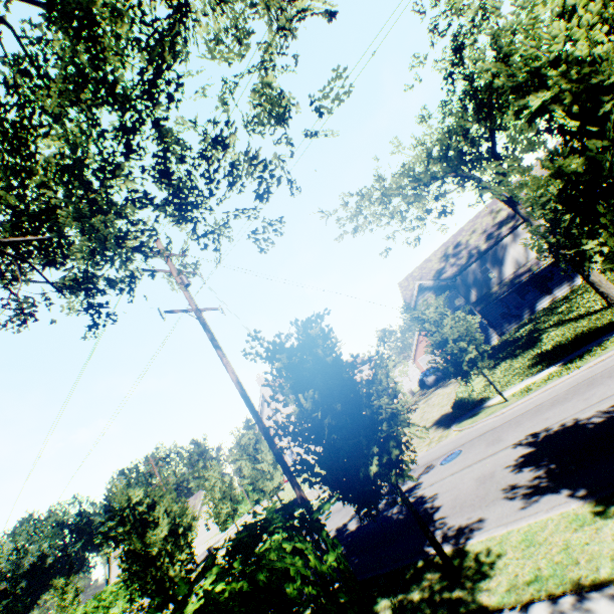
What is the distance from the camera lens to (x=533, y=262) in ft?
90.6

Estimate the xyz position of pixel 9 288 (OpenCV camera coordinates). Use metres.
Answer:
(-8.09, -0.48, 8.81)

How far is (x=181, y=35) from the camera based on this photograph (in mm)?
3592

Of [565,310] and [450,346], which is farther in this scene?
[565,310]

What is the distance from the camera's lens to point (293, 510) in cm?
414

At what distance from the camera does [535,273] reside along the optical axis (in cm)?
2798

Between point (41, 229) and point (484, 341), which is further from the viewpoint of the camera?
point (484, 341)

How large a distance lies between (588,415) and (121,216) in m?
13.2

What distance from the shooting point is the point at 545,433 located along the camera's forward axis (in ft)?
31.8

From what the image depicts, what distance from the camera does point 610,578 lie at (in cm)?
427

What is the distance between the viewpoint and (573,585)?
178 inches

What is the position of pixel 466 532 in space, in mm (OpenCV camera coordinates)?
(3853, 5426, 7650)

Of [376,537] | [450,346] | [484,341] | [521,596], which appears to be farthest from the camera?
[484,341]

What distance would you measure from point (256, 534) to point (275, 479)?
20.6m

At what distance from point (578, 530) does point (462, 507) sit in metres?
3.90

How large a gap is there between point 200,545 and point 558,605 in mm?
65906

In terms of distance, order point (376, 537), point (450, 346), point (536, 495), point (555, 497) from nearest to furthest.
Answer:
point (555, 497) → point (536, 495) → point (376, 537) → point (450, 346)

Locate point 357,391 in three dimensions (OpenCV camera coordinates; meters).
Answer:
(0.98, 1.64, 6.21)

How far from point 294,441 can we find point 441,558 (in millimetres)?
3635

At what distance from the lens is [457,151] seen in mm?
23545

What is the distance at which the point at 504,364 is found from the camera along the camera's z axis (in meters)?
20.7

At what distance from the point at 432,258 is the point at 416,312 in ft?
74.8

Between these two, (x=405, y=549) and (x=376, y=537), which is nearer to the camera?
(x=405, y=549)
